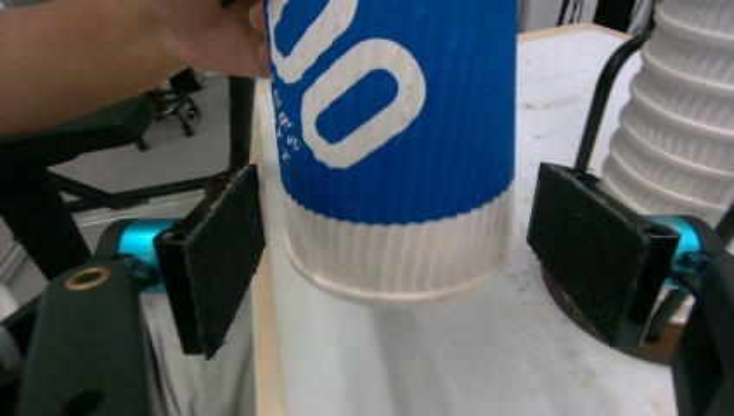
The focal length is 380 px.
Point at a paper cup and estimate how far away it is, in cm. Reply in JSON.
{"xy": [393, 71], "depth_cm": 8.6}
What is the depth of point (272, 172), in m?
0.350
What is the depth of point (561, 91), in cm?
41.5
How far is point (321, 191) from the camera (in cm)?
10.2
